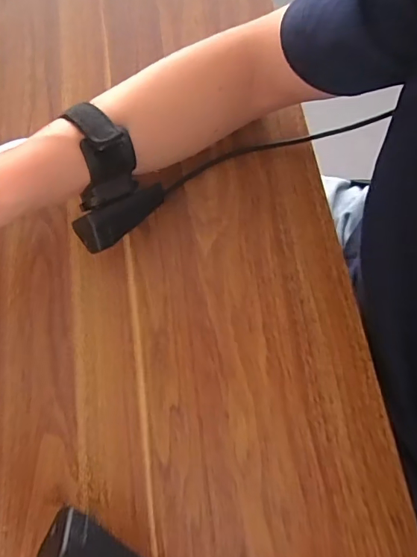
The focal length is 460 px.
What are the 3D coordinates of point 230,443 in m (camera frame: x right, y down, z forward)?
(0.011, 0.111, 0.372)

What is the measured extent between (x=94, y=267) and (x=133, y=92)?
0.145 meters

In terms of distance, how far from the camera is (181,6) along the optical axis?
1.416ft

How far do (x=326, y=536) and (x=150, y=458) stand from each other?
0.126 metres

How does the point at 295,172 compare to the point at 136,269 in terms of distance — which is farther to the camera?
the point at 295,172

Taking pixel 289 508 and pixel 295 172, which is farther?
pixel 295 172

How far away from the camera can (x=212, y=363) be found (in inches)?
14.97

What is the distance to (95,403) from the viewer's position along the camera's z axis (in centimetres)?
35.9

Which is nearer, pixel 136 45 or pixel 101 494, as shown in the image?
pixel 101 494

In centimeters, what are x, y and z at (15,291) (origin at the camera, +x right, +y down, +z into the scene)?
(-15.7, 0.9, 36.4)

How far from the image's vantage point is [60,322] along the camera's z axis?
0.366 metres

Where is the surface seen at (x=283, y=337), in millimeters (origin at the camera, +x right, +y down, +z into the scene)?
(53, 40, 390)

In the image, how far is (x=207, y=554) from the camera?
355mm

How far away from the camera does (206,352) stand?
0.381 meters

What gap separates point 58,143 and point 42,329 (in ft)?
0.499

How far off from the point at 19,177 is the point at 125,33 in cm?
24.0

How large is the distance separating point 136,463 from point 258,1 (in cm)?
44.8

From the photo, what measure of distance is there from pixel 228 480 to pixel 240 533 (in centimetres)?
3.1

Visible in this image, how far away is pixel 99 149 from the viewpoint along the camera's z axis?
0.288 meters

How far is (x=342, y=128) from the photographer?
415mm

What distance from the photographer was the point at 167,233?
386 mm
